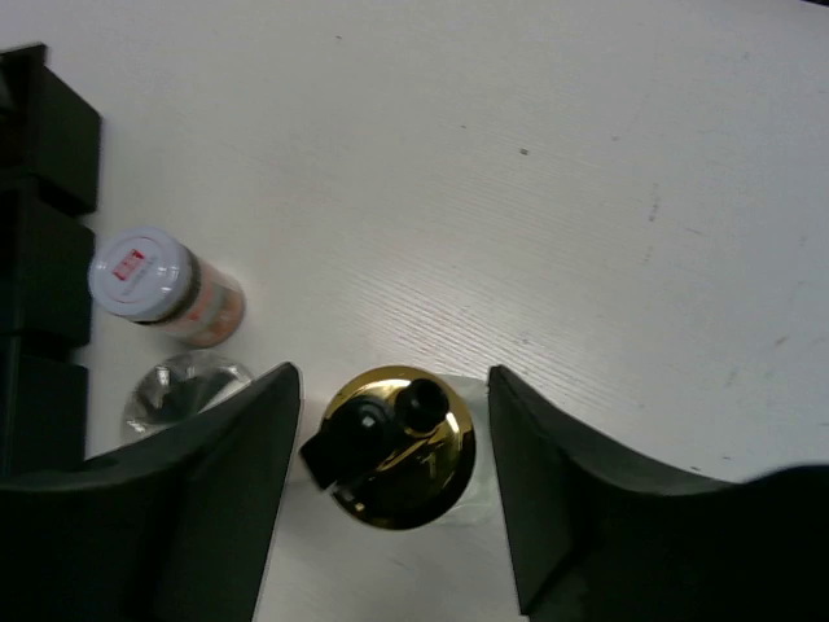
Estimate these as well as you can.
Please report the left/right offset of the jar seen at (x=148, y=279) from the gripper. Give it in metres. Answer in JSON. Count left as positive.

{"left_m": 0.161}

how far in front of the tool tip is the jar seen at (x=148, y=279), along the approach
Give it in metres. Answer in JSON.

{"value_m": 0.135}

